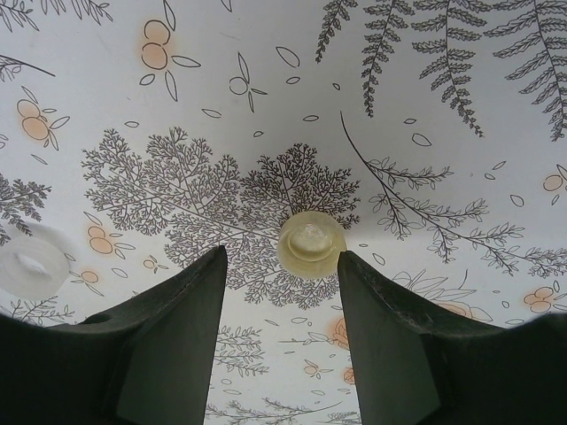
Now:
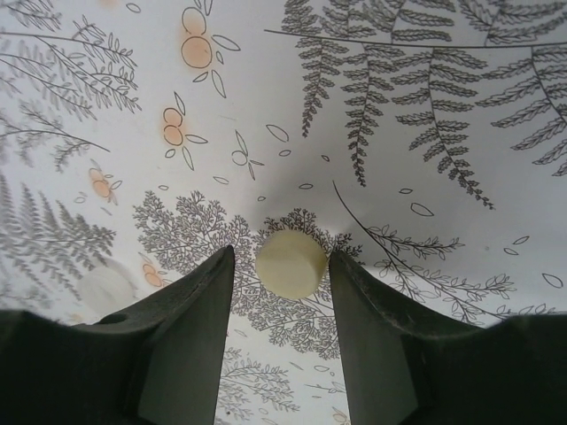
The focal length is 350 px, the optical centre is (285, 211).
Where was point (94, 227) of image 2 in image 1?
[16, 183]
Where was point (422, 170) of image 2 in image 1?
[427, 99]
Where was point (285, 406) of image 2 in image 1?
[253, 371]
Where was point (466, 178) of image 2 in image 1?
[464, 107]
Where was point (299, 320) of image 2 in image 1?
[281, 271]
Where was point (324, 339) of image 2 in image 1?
[307, 287]
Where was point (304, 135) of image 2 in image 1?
[317, 60]
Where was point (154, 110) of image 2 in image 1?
[131, 21]
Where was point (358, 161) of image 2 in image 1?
[369, 90]
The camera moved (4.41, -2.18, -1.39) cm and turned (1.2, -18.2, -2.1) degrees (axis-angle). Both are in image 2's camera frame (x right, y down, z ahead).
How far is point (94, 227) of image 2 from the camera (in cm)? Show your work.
Match in image 1: (16, 183)
Lens distortion: small
Without the rotation = (16, 183) rotated by (-1.2, 18.2, 2.1) degrees = (163, 188)
Disparity in x = 163 - 94 = 69 px
Pixels from centre = 163 - 285 = -122 px
Depth = (focal length * move right - pixels from centre * move ahead) / disparity = (350 * 4.41 - (-122) * (-1.39)) / 69 = (1543.5 - 169.58) / 69 = 1373.92 / 69 = 19.9 cm
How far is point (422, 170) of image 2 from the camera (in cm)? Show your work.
Match in image 1: (427, 99)
Lens distortion: small
Without the rotation = (427, 99) rotated by (-1.2, 18.2, 2.1) degrees = (585, 93)
Disparity in x = 585 - 422 = 163 px
Pixels from centre = 585 - 285 = 300 px
Depth = (focal length * move right - pixels from centre * move ahead) / disparity = (350 * 4.41 - 300 * (-1.39)) / 163 = (1543.5 - (-417)) / 163 = 1960.5 / 163 = 12.0 cm
